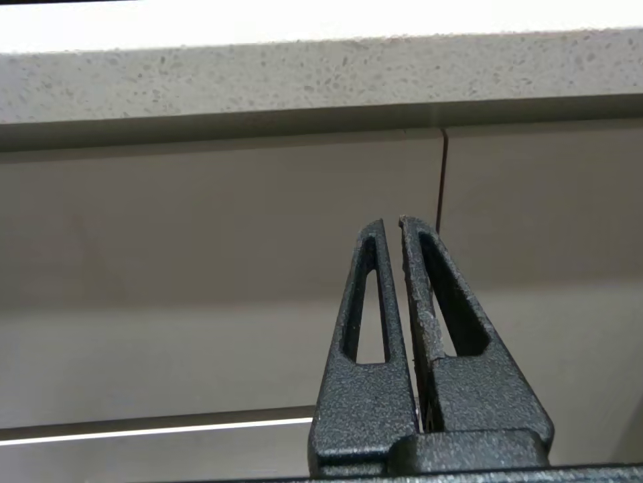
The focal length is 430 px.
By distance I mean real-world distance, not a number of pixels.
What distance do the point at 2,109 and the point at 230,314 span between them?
0.686 feet

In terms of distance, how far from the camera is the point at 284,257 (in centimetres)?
33.9

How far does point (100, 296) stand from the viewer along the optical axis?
1.198 ft

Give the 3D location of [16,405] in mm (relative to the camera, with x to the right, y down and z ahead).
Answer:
(-306, 165, 462)

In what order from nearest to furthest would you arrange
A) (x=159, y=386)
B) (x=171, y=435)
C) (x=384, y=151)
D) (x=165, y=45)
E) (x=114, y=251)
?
(x=165, y=45) < (x=384, y=151) < (x=114, y=251) < (x=159, y=386) < (x=171, y=435)

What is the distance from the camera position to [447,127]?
0.280 metres

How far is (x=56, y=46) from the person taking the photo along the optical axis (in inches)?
9.01

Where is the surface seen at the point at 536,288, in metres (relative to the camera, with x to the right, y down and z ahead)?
(0.187, 0.041, 0.358)

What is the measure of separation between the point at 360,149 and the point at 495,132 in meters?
0.091

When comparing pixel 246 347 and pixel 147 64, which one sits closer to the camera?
pixel 147 64

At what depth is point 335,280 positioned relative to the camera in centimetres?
35.4

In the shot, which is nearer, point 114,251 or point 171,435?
point 114,251

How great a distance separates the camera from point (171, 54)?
22.7 cm

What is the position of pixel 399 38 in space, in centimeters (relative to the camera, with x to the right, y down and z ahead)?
(4.0, -10.4, 21.8)

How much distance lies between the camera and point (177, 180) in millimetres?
296

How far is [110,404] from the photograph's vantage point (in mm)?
461

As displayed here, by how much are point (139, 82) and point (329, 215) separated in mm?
143

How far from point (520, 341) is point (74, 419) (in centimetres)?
47.0

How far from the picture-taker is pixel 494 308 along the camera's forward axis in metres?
0.374

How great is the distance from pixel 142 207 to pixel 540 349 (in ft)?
1.237

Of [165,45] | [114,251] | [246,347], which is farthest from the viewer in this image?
[246,347]

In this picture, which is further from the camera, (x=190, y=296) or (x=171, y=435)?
(x=171, y=435)

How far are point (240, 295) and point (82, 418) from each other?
0.851 feet
